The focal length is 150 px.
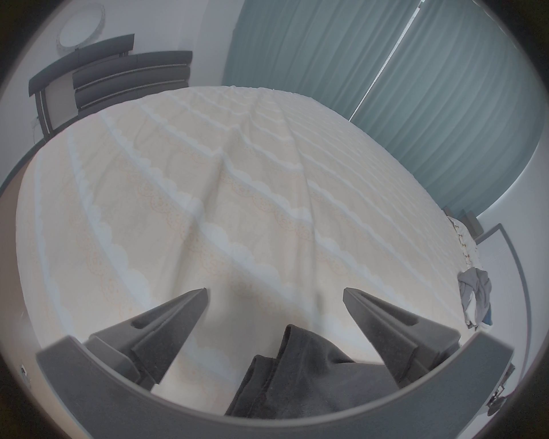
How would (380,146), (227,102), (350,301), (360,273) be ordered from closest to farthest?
(350,301), (360,273), (227,102), (380,146)

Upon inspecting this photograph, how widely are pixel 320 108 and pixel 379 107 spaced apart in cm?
73.9

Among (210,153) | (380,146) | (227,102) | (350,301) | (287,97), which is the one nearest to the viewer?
(350,301)

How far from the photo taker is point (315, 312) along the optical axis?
11.7cm

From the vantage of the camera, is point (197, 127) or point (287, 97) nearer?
point (197, 127)

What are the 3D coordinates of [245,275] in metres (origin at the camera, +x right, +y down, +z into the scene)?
(-0.023, 0.045, 0.116)

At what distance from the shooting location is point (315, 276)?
5.37 inches

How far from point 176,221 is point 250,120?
0.874ft

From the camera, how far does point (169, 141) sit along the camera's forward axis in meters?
0.173

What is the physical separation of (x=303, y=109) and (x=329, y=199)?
53.0 centimetres

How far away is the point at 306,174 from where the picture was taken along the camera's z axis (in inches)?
9.02

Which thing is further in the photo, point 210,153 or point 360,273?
point 210,153

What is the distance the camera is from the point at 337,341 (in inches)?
4.19

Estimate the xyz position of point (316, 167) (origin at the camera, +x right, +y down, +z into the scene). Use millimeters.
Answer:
(77, -93, 253)

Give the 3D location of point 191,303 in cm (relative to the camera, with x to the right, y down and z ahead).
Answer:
(-4.6, 4.7, 7.0)

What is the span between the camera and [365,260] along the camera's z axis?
0.173 meters

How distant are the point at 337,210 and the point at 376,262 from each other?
0.309 ft

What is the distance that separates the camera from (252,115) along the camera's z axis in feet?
0.966

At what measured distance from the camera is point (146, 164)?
13.8cm

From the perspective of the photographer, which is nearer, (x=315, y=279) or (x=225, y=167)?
(x=315, y=279)

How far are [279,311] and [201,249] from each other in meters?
0.081

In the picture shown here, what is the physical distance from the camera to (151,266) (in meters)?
0.090

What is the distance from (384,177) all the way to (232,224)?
19.79 inches
